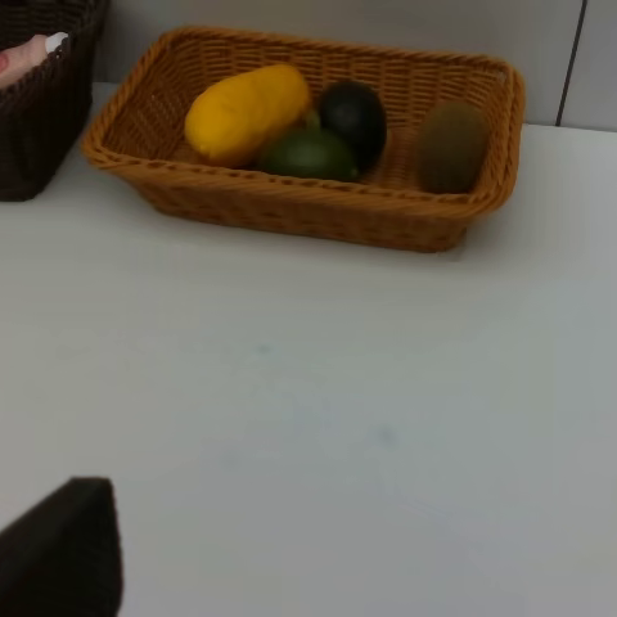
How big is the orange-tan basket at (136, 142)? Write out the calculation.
Real size ≈ 29.6 cm
Edge pixels: (98, 117), (517, 160)
Apparent size = √((517 - 98)² + (160 - 117)²) = 421 px
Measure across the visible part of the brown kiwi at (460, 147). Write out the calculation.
Real size ≈ 5.0 cm
Edge pixels: (418, 147), (486, 147)
Apparent size = 486 - 418 = 68 px
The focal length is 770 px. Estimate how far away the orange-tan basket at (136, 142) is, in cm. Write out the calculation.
Depth = focal length × real size / apparent size = 770 × 29.6 / 421 = 54.1 cm
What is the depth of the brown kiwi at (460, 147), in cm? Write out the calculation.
Depth = focal length × real size / apparent size = 770 × 5.0 / 68 = 56.6 cm
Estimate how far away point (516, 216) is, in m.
0.584
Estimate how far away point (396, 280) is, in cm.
53.4
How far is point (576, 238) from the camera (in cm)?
56.7
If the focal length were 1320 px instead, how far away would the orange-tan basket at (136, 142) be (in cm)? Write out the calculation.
Depth = focal length × real size / apparent size = 1320 × 29.6 / 421 = 92.8 cm
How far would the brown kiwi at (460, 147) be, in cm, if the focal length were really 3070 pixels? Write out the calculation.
Depth = focal length × real size / apparent size = 3070 × 5.0 / 68 = 225.7 cm
